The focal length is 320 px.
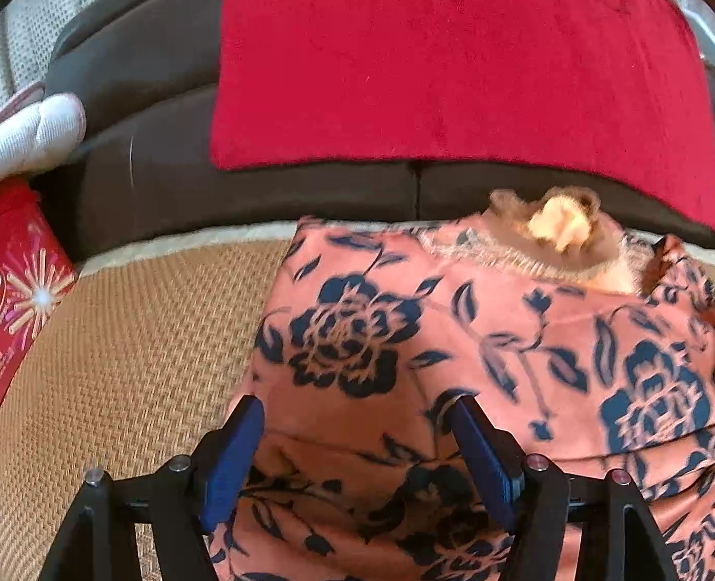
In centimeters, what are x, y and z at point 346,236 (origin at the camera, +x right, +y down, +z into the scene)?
(-0.7, -3.8, 21.8)

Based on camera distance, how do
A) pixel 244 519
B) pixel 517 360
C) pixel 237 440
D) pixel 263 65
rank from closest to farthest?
1. pixel 237 440
2. pixel 244 519
3. pixel 517 360
4. pixel 263 65

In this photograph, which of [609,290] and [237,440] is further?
[609,290]

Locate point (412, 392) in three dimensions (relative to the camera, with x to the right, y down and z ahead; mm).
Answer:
(28, 51, 152)

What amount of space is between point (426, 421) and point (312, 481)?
63 mm

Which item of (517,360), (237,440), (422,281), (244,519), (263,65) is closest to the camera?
(237,440)

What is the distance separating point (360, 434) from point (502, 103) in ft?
1.14

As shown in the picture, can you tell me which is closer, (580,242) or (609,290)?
(609,290)

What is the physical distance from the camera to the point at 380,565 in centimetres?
9.5

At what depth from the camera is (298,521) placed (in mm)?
112

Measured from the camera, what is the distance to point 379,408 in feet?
0.49

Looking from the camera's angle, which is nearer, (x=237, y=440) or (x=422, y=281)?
(x=237, y=440)

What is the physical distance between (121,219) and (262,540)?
0.40 m

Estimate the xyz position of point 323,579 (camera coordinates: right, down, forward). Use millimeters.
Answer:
(-14, 120, 90)

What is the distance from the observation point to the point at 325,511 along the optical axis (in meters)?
0.12

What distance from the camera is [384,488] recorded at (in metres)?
0.12

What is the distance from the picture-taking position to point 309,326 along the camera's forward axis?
17.8 cm

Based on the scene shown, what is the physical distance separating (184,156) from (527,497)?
1.329ft

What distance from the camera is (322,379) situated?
0.16 m

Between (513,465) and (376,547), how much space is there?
8.0 cm

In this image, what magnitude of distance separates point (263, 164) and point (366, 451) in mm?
287

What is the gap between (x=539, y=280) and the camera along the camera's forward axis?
0.657 feet

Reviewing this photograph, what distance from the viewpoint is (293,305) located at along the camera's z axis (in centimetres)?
18.7
